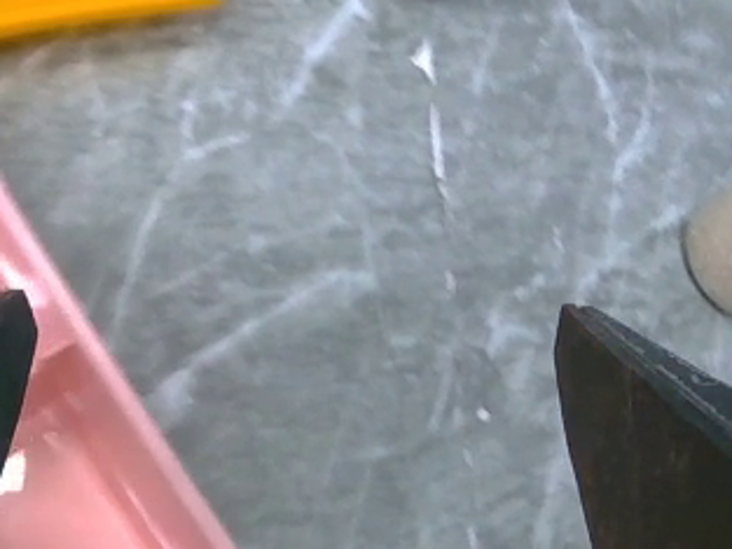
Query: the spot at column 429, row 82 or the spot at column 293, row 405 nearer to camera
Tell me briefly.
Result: Looks like the spot at column 293, row 405.
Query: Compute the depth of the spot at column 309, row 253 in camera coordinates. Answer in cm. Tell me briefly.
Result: I'd say 36.5 centimetres.
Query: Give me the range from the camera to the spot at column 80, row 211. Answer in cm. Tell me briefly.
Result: The depth is 33.9 centimetres.
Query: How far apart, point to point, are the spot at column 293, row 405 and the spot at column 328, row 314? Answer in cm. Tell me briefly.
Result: Around 3.9 centimetres.
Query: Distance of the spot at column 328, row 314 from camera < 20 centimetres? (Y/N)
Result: N.
